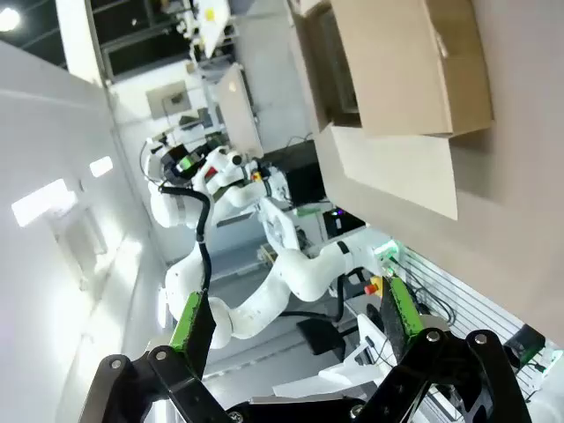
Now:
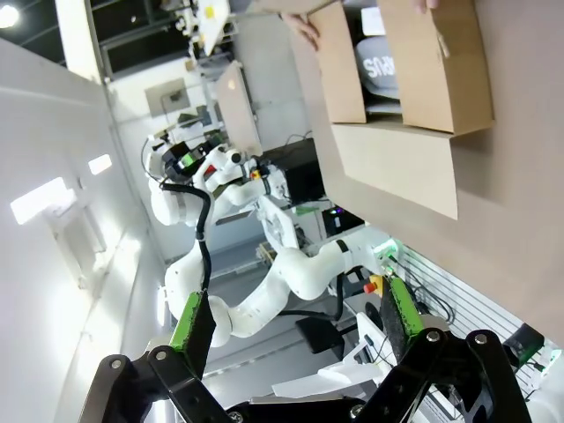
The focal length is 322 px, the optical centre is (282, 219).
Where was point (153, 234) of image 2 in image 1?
[154, 236]
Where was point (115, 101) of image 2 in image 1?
[116, 104]
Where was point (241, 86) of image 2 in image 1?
[242, 88]
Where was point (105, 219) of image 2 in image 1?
[106, 221]
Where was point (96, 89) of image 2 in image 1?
[97, 92]
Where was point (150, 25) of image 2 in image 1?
[150, 27]
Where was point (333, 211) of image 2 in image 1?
[334, 213]
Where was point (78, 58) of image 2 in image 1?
[79, 61]
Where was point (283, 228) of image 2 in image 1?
[284, 230]
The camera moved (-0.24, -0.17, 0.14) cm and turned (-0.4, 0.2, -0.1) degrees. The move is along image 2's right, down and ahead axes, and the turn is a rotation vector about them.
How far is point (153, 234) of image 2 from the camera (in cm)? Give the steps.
Match in image 1: (154, 236)
Lens distortion: too large to triangulate
Estimated depth ~ 583.8 cm
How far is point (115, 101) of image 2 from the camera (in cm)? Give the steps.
Match in image 1: (116, 104)
Lens distortion: too large to triangulate
Estimated depth ~ 533.4 cm
